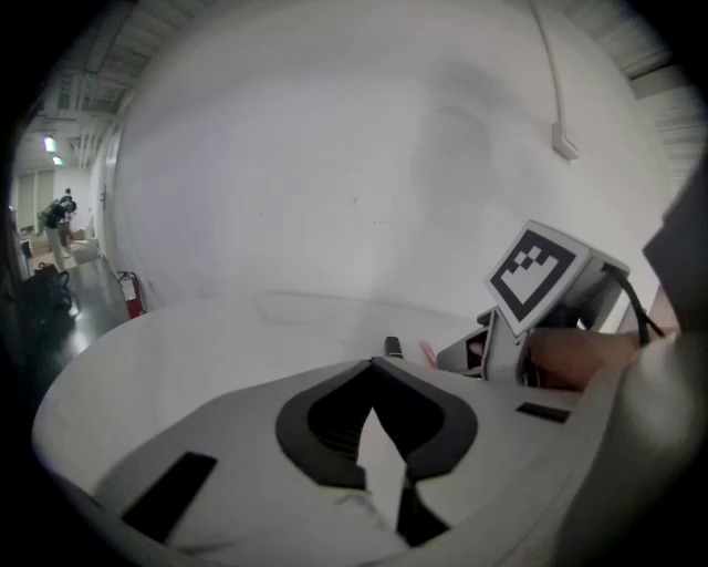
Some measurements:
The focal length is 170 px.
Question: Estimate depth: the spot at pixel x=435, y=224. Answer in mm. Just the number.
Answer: 346

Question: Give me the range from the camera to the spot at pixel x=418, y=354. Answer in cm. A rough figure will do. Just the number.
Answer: 25

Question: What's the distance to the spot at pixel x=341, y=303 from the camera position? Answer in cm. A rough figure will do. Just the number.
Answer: 35

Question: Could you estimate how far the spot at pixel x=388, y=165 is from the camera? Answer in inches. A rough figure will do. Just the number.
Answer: 12

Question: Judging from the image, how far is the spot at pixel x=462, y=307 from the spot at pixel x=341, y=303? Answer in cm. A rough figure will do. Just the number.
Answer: 31

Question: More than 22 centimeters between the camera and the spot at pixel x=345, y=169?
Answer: Yes

